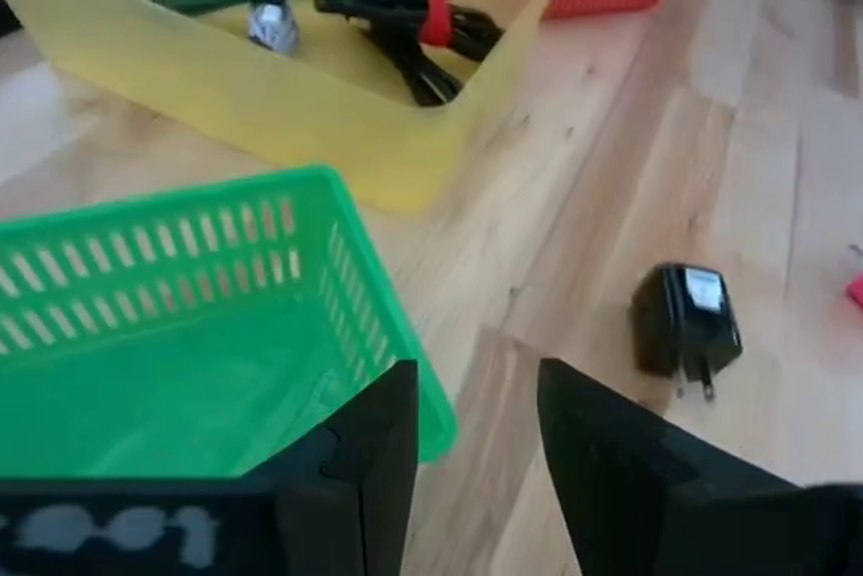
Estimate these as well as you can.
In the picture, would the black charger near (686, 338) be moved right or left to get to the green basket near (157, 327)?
left

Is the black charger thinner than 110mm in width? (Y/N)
Y.

